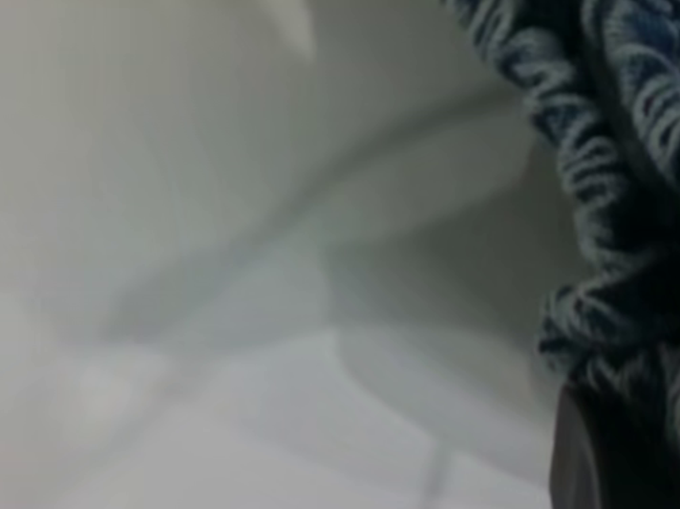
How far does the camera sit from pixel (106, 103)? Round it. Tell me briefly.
The range from the camera to pixel (106, 103) is 22 centimetres.
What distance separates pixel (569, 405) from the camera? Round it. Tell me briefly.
From where the picture was taken, pixel (569, 405) is about 12 centimetres away.
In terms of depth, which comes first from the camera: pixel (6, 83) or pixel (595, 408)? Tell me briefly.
Between pixel (6, 83) and pixel (595, 408), the one more in the foreground is pixel (595, 408).
